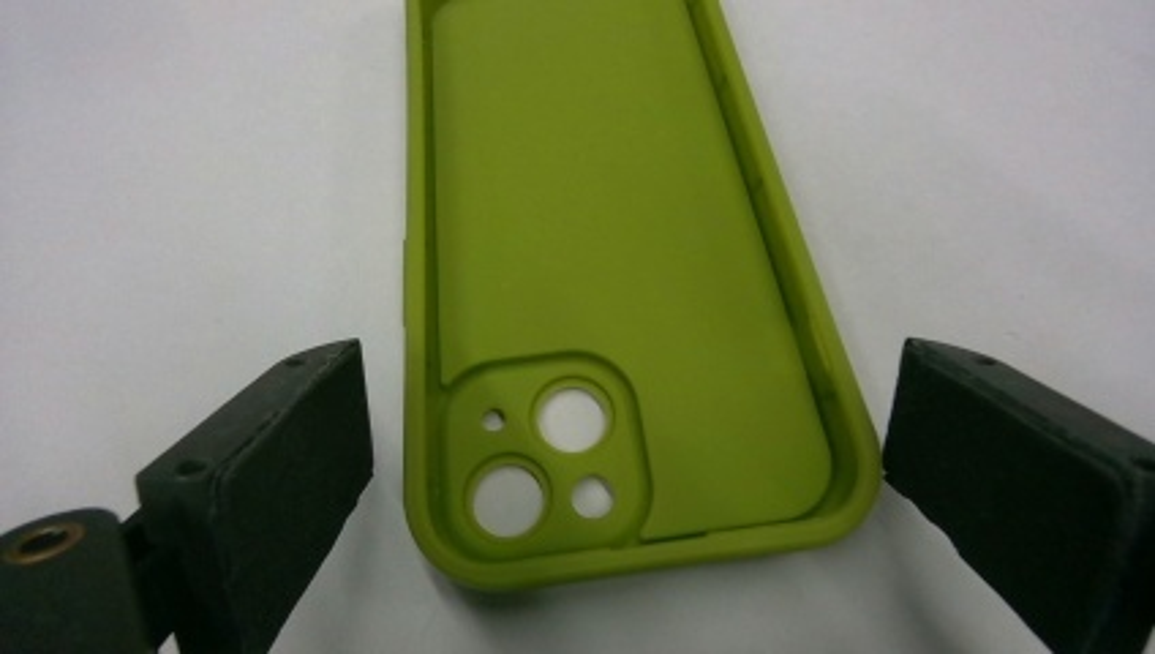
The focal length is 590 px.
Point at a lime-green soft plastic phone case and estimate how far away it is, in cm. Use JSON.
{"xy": [611, 282], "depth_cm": 12.1}
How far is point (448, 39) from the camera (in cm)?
15.3
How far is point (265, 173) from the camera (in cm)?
13.7
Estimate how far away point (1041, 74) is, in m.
0.146
